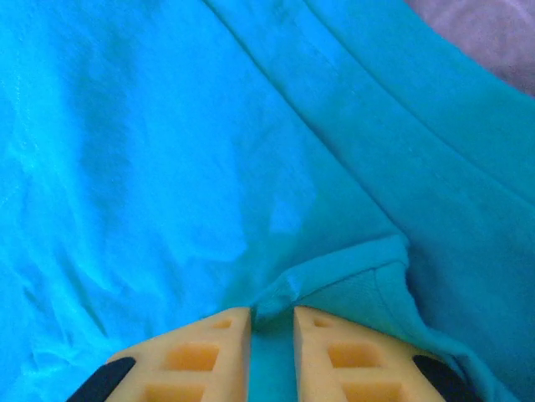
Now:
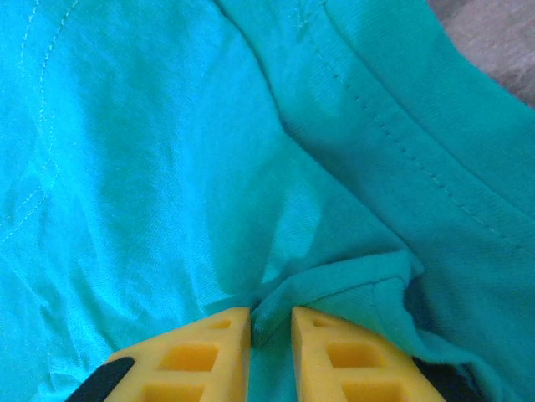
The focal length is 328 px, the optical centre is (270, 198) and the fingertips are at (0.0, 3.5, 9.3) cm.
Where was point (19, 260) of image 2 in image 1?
[1, 241]
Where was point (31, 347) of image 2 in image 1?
[13, 329]
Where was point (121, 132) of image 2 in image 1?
[98, 105]
